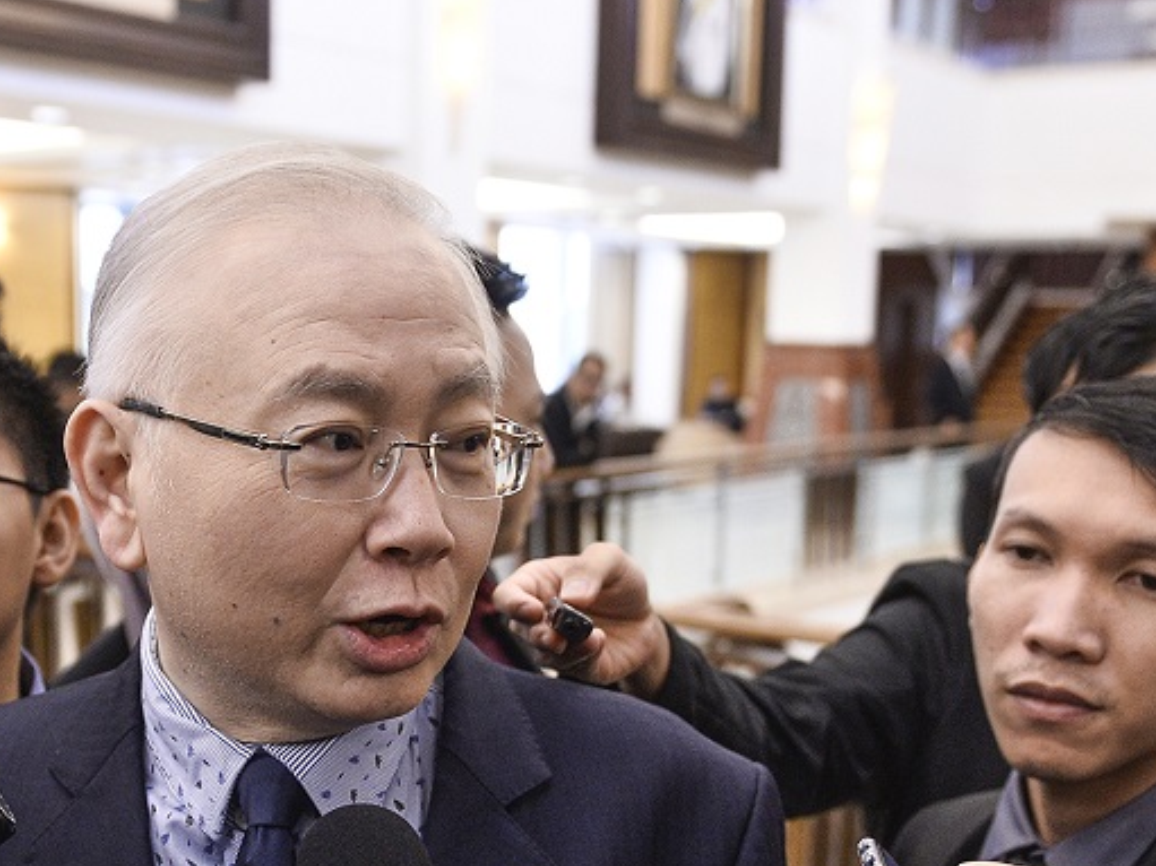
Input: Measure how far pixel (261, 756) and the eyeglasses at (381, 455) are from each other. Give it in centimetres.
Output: About 13.0 cm.
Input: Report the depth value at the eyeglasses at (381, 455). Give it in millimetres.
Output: Maybe 897 mm.
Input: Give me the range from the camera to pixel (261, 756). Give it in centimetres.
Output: Its depth is about 94.6 cm.
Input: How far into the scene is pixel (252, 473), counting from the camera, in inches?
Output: Roughly 35.3 in.
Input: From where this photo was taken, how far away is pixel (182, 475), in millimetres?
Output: Pixel (182, 475) sits about 916 mm away.
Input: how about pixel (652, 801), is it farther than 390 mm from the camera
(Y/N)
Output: Y.
